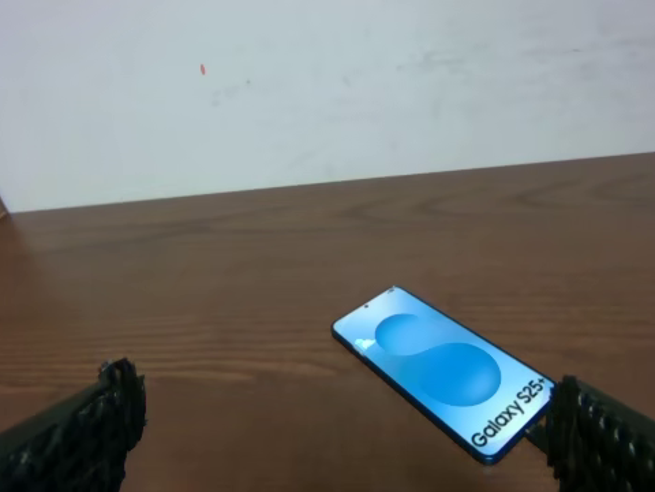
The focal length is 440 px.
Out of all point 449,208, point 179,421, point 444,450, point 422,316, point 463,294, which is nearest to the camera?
point 444,450

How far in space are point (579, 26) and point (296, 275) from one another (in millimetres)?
439

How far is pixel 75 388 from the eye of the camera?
1.118ft

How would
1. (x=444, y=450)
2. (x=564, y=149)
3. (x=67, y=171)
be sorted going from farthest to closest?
1. (x=67, y=171)
2. (x=564, y=149)
3. (x=444, y=450)

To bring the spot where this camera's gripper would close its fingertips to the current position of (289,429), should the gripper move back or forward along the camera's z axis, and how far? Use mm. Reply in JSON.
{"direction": "forward", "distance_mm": 188}

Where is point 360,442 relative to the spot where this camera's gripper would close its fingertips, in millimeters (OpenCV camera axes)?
(18, 85, 173)

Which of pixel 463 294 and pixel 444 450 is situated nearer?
pixel 444 450

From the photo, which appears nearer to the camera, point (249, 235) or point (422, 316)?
point (422, 316)

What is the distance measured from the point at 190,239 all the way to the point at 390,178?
27.1cm

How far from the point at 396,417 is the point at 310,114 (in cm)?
41.2

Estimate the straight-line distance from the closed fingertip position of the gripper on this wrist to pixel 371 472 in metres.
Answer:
0.184

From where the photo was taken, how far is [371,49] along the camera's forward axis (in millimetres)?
532

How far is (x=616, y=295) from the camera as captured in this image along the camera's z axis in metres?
0.345

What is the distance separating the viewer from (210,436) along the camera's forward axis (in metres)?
0.287

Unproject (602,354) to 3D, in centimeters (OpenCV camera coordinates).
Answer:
(19.1, 7.5, 29.8)

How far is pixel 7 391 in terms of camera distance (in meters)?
0.348

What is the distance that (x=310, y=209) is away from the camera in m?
0.553

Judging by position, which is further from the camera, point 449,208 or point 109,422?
point 449,208

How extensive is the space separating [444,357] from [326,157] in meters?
0.367

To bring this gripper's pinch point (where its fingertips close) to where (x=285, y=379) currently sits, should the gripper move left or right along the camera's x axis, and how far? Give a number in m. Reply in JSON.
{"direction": "left", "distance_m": 0.032}

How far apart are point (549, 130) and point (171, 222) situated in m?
0.504

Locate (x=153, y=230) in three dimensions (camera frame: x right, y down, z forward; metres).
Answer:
(-0.217, -0.020, 0.562)

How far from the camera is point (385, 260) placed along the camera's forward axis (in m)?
0.434

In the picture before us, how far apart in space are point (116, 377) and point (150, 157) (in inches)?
22.86

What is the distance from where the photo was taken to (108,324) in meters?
0.405

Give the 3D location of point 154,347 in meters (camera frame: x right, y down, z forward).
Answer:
(-0.141, 0.083, 0.368)

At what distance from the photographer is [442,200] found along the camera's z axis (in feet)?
1.736
